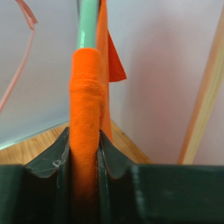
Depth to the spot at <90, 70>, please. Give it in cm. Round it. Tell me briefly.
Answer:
Depth: 11cm.
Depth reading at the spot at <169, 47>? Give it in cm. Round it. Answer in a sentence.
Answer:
It's about 40cm away.
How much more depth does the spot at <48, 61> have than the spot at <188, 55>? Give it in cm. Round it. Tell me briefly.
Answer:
Roughly 27cm farther from the camera.
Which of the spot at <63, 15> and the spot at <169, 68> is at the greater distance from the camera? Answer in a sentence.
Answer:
That's the spot at <63, 15>.
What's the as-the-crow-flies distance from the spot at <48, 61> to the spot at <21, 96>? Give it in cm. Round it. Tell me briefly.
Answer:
approx 15cm
